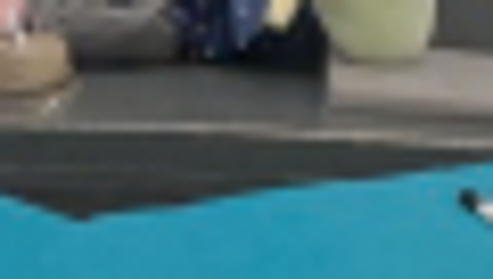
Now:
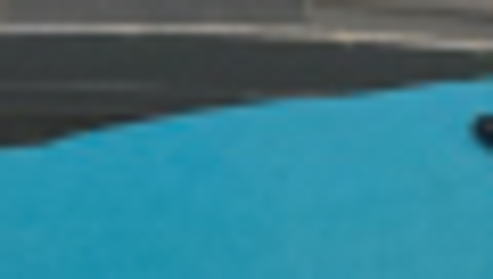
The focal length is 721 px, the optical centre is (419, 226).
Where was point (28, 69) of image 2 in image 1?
[118, 156]
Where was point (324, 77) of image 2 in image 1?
[345, 167]
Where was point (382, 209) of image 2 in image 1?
[409, 243]
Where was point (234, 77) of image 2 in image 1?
[278, 167]
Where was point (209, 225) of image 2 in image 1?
[312, 250]
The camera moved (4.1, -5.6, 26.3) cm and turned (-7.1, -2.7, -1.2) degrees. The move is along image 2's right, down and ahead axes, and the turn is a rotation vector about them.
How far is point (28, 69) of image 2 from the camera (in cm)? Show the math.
Same point in image 1: (118, 156)
Lens distortion: too large to triangulate
Depth by eye ≈ 65.8 cm
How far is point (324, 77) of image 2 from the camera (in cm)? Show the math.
Same point in image 1: (345, 167)
Lens distortion: small
Corrected for the turn = (345, 167) rotated by (7.1, 2.7, 1.2) degrees = (380, 75)
Shift in x = 380 − 324 = 56 px
Pixels from centre = 380 − 419 = -39 px
Depth = (focal length × move right − pixels from centre × move ahead) ÷ shift = (721 × 4.1 − (-39) × 26.3) ÷ 56 = (2956.1 − (-1025.7)) ÷ 56 = 3981.8 ÷ 56 = 71.1 cm
